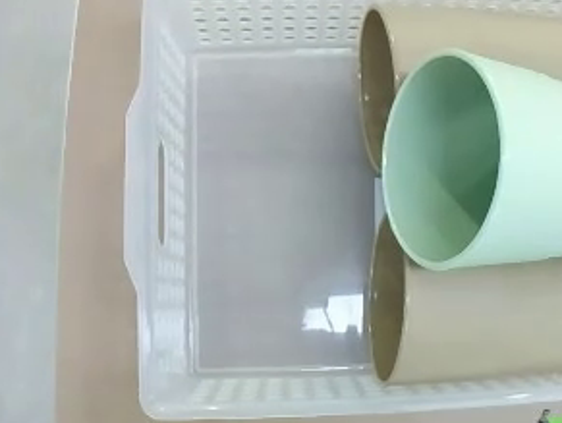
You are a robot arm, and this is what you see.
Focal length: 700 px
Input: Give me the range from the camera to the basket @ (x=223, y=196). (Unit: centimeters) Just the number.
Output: 38.8
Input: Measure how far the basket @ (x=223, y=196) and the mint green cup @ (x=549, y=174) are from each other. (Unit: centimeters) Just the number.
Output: 19.3
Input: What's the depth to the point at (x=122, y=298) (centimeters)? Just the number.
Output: 38.1
